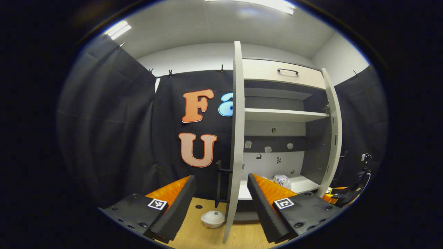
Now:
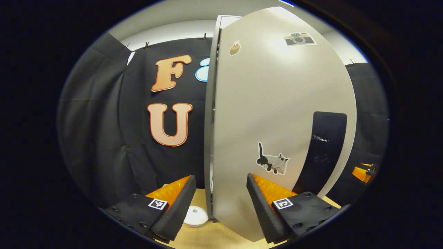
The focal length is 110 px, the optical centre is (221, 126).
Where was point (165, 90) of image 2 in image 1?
[194, 122]
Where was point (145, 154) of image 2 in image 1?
[174, 172]
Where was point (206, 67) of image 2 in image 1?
[227, 103]
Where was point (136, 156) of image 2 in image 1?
[164, 174]
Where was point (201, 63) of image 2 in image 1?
[222, 98]
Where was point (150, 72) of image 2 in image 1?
[178, 103]
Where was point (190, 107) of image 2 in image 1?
[215, 138]
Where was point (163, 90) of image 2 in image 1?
[192, 122]
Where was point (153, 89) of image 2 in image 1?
[183, 120]
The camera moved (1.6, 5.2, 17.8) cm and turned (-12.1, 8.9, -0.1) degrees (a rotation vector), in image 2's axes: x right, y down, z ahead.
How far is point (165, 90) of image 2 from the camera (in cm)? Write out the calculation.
Same point in image 1: (194, 122)
Lens distortion: too large to triangulate
Depth ≈ 63.2 cm
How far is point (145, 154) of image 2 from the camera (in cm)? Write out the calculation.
Same point in image 1: (174, 172)
Lens distortion: too large to triangulate
Depth ≈ 66.4 cm
